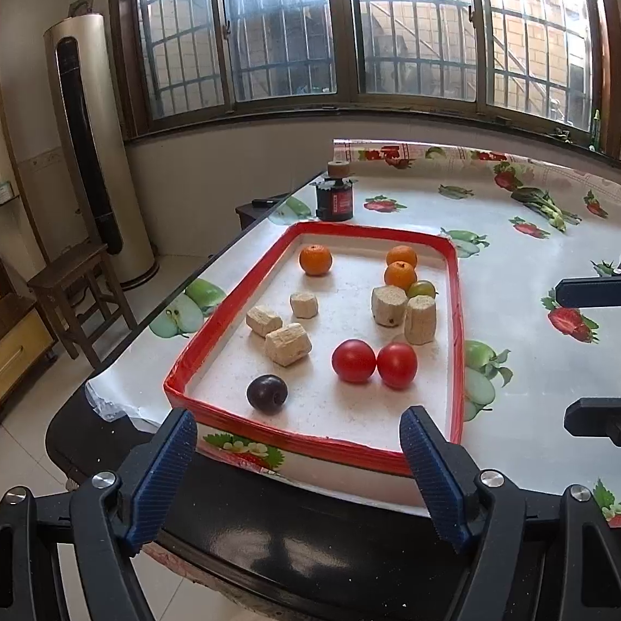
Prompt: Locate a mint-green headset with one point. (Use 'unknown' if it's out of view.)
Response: unknown

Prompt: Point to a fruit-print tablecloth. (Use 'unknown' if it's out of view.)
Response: (532, 270)

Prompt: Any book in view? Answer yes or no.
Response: no

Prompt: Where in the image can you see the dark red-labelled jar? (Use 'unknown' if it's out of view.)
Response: (335, 196)

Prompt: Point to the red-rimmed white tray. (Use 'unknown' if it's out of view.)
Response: (458, 313)

